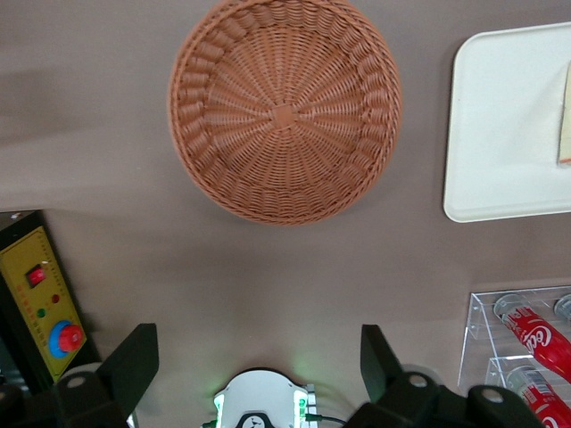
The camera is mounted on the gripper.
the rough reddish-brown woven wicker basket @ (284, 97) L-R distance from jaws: Right 0.9 cm.
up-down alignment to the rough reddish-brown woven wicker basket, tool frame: Up 16.3 cm.
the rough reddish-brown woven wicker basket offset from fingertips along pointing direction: 33.3 cm.
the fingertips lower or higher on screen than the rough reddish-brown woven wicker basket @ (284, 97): Lower.
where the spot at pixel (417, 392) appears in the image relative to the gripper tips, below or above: Below.
